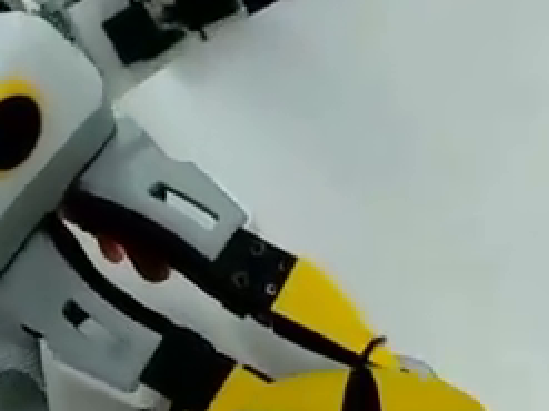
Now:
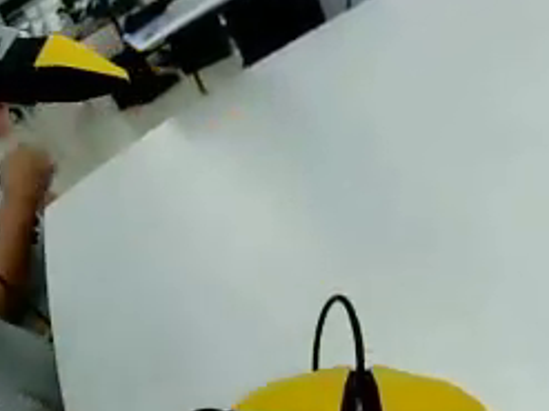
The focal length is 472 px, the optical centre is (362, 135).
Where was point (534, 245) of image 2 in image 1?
[545, 207]
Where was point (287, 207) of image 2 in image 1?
[284, 160]
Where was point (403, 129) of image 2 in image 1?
[408, 82]
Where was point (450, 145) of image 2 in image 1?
[457, 99]
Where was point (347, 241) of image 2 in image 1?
[346, 196]
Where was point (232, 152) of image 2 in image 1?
[230, 104]
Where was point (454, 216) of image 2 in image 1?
[460, 173]
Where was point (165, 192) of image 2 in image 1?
[160, 145]
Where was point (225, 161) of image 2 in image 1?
[223, 113]
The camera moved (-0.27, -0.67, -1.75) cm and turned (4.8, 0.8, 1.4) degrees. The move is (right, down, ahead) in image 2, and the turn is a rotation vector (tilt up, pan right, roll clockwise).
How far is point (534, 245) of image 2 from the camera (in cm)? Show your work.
Match in image 1: (545, 207)
Lens distortion: too large to triangulate
Depth ≈ 22.6 cm
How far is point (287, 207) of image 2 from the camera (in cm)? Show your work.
Match in image 1: (284, 160)
Lens distortion: small
Without the rotation = (284, 160) rotated by (-4.8, -0.8, -1.4) degrees = (278, 202)
Parallax in x = 278 − 287 = -9 px, too small to triangulate
Depth ≈ 32.6 cm
